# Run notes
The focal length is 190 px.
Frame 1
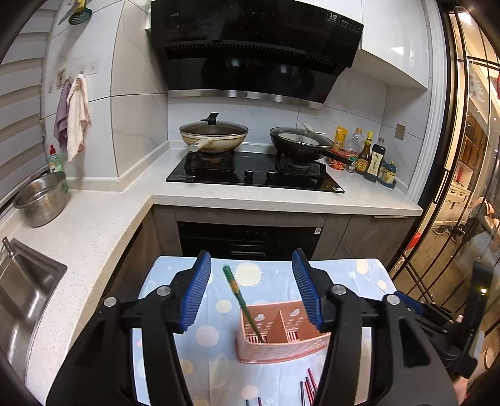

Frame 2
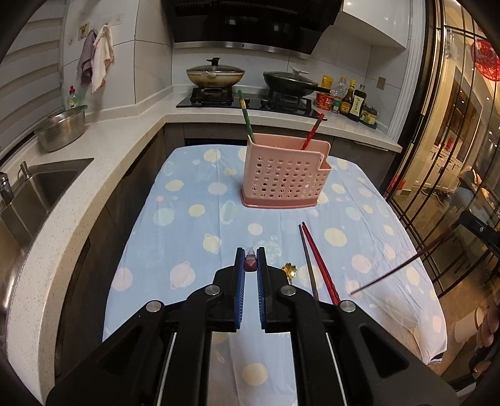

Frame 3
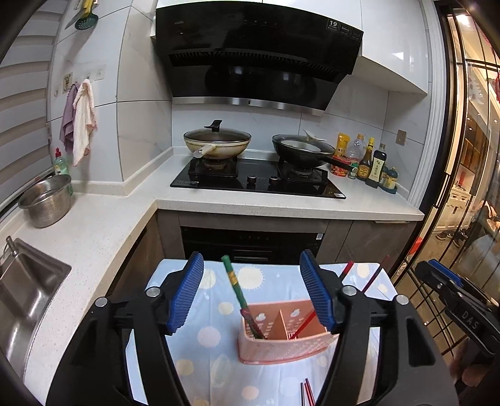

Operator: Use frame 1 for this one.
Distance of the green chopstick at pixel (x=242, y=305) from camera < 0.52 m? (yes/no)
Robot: yes
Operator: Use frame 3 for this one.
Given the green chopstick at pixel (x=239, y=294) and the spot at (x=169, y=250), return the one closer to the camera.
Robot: The green chopstick at pixel (x=239, y=294) is closer to the camera.
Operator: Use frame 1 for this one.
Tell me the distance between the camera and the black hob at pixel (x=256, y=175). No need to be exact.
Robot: Looks like 0.83 m.
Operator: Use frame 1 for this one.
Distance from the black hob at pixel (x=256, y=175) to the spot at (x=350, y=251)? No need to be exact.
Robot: Around 0.61 m.
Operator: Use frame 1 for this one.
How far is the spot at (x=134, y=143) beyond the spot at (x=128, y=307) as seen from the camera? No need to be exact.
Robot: The spot at (x=134, y=143) sits 0.61 m further back.
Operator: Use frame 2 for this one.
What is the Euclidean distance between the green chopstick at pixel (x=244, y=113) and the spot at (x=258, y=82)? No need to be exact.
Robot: About 1.05 m, straight-line.
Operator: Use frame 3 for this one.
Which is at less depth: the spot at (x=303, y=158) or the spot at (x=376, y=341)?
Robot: The spot at (x=376, y=341) is closer to the camera.
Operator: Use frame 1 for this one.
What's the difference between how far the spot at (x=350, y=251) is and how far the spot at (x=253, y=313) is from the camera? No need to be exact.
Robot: My estimate is 0.61 m.
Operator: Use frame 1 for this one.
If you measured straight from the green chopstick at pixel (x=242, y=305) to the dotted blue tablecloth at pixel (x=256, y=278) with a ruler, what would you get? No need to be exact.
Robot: Straight line: 0.21 m.
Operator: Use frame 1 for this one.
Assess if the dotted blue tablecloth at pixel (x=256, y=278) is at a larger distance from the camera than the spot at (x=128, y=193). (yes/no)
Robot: no
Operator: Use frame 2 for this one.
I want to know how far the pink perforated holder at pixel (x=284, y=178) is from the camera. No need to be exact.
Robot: The pink perforated holder at pixel (x=284, y=178) sits about 0.38 m away.
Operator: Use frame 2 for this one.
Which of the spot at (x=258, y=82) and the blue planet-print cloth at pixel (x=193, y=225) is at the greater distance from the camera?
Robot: The spot at (x=258, y=82), it's more distant.
